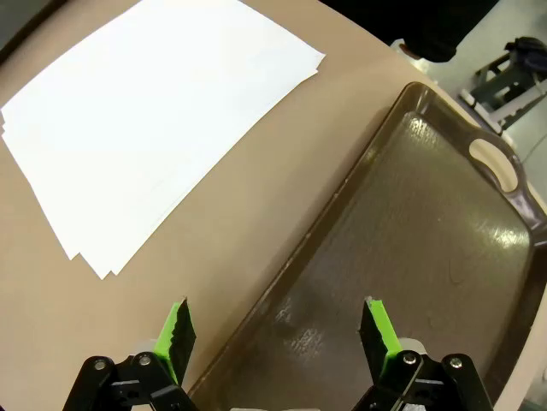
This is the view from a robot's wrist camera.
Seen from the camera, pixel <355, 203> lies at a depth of 10.4 in.
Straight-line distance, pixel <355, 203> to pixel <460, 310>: 6.2 in.
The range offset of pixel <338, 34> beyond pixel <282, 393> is 3.2 in.
